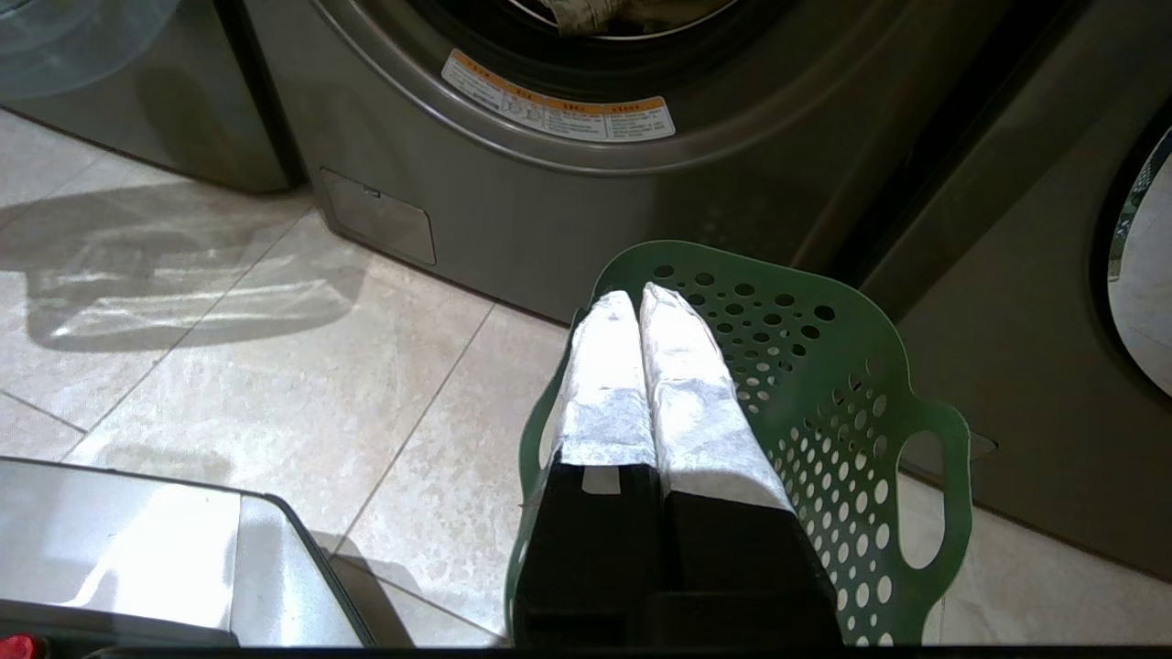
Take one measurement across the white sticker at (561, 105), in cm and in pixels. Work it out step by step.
Actual size ≈ 25.1 cm
Opposite edges: (443, 78), (674, 131)
Size in the image = √((674 − 443)² + (131 − 78)²) = 237 px
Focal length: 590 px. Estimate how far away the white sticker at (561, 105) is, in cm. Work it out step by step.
Distance = focal length × actual size ÷ size in the image = 590 × 25.1 ÷ 237 = 62.5 cm
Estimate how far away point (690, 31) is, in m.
0.58
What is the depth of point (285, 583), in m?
0.42
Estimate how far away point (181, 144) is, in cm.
87.3
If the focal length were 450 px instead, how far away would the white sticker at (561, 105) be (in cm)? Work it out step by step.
Distance = focal length × actual size ÷ size in the image = 450 × 25.1 ÷ 237 = 47.7 cm
